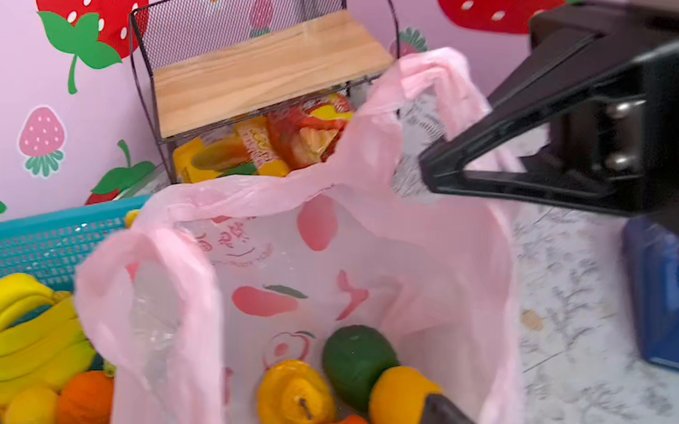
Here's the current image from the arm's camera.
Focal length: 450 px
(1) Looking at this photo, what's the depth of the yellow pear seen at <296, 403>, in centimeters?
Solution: 40
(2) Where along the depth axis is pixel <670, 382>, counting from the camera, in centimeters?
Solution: 50
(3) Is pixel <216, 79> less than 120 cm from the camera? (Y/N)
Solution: Y
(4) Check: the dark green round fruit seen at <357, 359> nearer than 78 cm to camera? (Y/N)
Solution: Y
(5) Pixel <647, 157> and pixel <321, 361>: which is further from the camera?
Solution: pixel <321, 361>
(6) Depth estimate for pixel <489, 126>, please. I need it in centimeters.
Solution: 20
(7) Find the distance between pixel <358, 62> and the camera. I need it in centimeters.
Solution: 55
